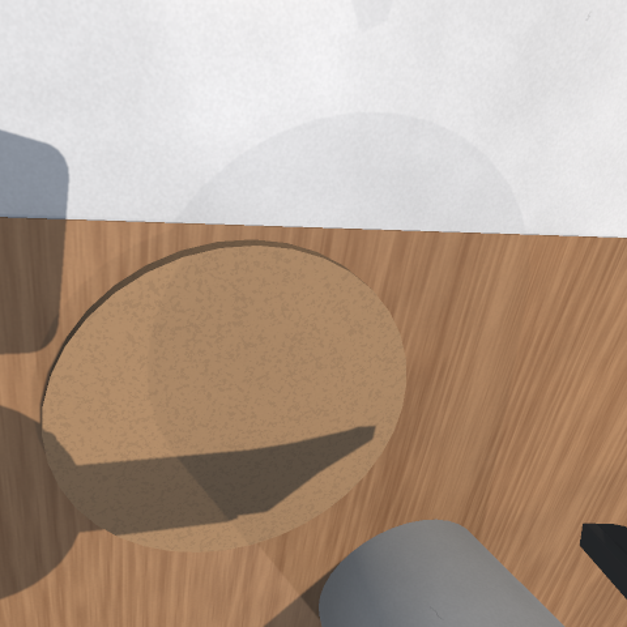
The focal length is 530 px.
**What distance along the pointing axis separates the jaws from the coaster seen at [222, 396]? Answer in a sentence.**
Counting only the direction the gripper points, the coaster seen at [222, 396] is ahead of the jaw tips by 0.039 m.

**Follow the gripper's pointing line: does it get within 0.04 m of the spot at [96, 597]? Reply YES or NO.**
NO.

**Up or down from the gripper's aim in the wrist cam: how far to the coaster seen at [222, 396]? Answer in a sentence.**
The up/down move of the end effector in its own frame that lines it up with the coaster seen at [222, 396] is 0.008 m up.

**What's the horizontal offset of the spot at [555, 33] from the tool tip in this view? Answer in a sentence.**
I need to move sideways to line up with the spot at [555, 33], and the move is 0.060 m to the right.

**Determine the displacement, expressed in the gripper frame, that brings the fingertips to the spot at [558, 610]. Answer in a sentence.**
Seen from the gripper's frame, the fingertips reach the spot at [558, 610] by moving 0.122 m to the right, 0.118 m down and 0.116 m forward.

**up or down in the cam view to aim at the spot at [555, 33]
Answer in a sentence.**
To line up on the spot at [555, 33], the camera view shows the gripper should go up.

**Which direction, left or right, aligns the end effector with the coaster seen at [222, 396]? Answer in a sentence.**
To center on the coaster seen at [222, 396], the arm must translate left.

